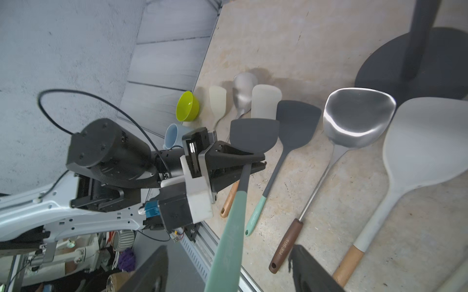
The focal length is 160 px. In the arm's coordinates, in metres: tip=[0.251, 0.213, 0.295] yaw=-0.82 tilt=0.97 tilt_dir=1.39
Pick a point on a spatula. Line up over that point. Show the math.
Spatula: pixel (231, 225)
Spot straight below the gripper: (332, 216)
Offset right in the picture ≈ -0.019 m
Offset up in the picture ≈ 0.009 m (as if seen from straight overhead; perspective puts the point's pixel below the landing spot)
Picture right, in the arm's axes = (cos(yaw), sin(yaw)) = (cos(-0.82), sin(-0.82)) = (0.682, -0.731)
Picture up, in the arm's axes = (-sin(yaw), cos(yaw)) = (0.731, 0.682)
Move = offset right * picture right + offset up * picture up = -0.019 * (0.682, -0.731) + 0.009 * (0.731, 0.682) = (-0.006, 0.020) m
Target = tip + move = (0.251, 0.213) + (-0.006, 0.020) = (0.245, 0.233) m
Distance to move = sqrt((-0.006)^2 + 0.020^2) = 0.021 m
Already lined up (within 0.02 m)? 0.021 >= 0.02, so no
